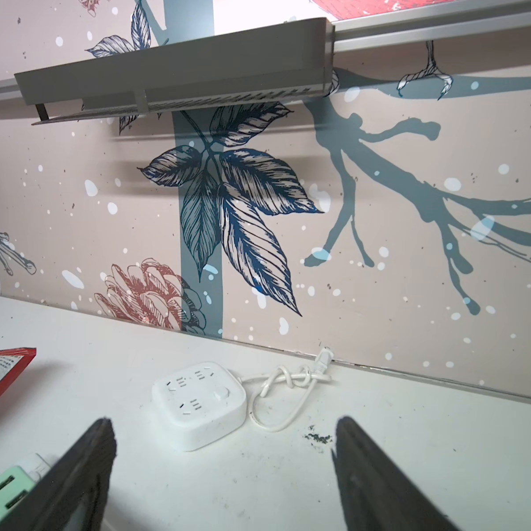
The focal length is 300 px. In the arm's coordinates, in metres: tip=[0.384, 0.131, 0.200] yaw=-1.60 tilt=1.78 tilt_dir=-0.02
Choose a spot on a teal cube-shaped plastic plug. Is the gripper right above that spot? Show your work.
Teal cube-shaped plastic plug: at (5, 491)
Spot straight below the gripper: below the image
Offset right in the image ≈ -0.142 m
Offset up in the image ≈ 0.079 m
Image right, in the arm's axes = (cos(yaw), sin(yaw)) = (cos(-1.60), sin(-1.60)) = (-0.029, -1.000)
Image up, in the arm's axes = (-sin(yaw), cos(yaw)) = (1.000, -0.029)
Move = offset right × image right + offset up × image up = -0.142 × (-0.029, -1.000) + 0.079 × (1.000, -0.029) = (0.083, 0.140) m
New position = tip + move = (0.384, 0.131) + (0.083, 0.140) = (0.467, 0.271) m
Length of the move = √(0.083² + 0.140²) = 0.163 m
Lined up (within 0.02 m)? 0.163 ≥ 0.02, so no
